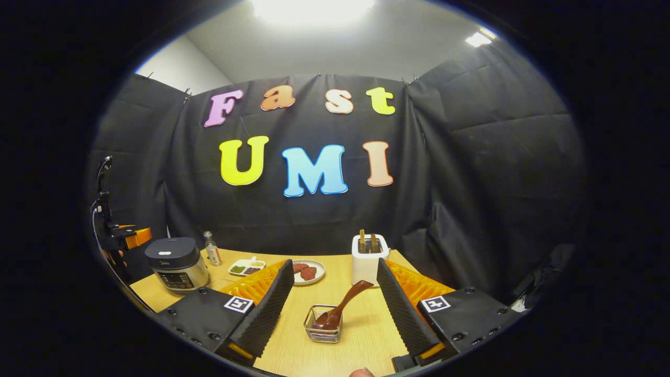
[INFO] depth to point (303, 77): 94.7 cm
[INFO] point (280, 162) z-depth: 91.0 cm
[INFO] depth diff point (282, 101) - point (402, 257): 21.2 cm
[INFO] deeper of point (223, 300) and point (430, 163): point (430, 163)
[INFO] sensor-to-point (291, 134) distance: 92.3 cm
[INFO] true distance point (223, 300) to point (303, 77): 136.1 cm
